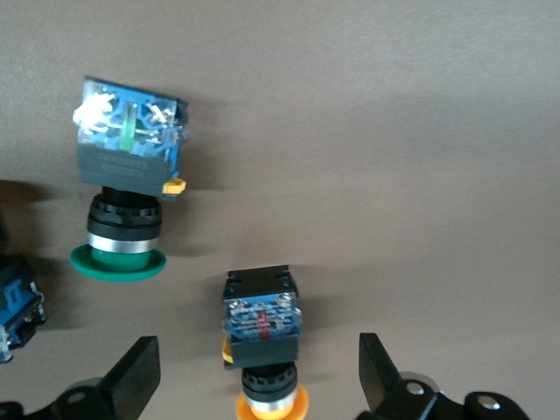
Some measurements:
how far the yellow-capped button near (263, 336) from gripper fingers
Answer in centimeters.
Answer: 0.7 cm
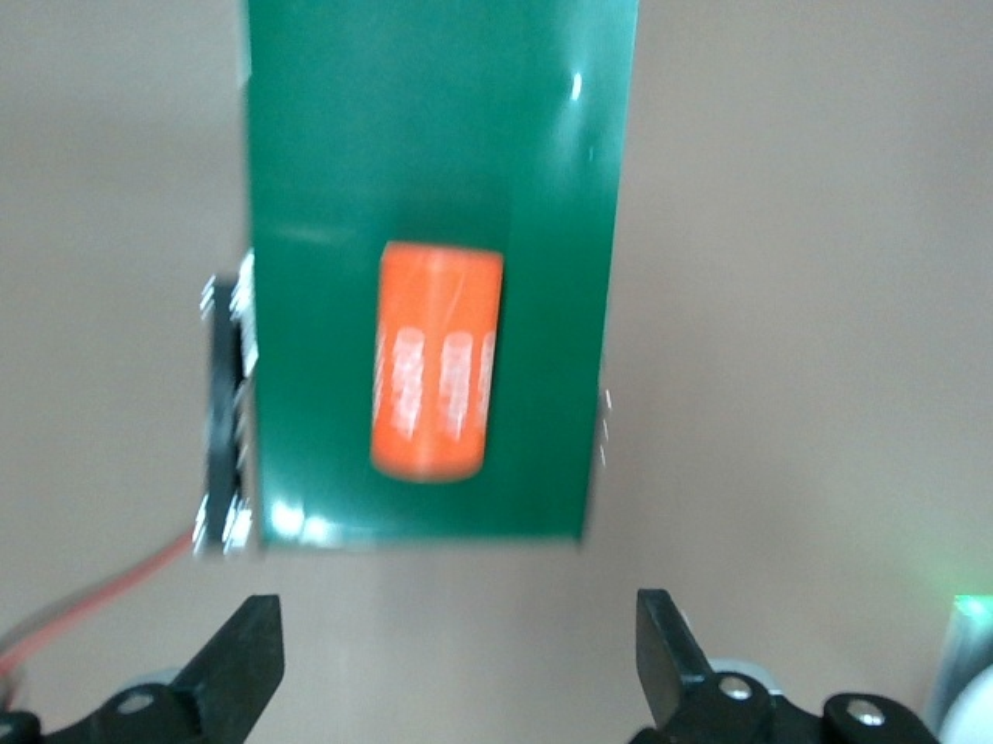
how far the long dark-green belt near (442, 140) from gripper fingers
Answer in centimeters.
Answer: 17.3 cm
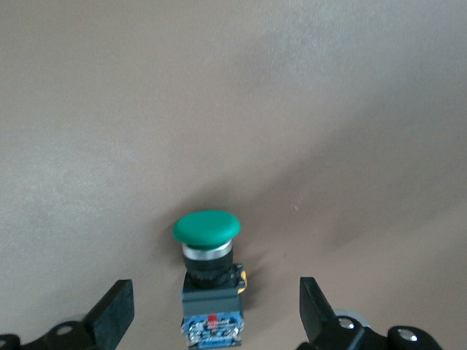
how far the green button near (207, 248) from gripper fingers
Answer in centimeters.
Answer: 2.5 cm
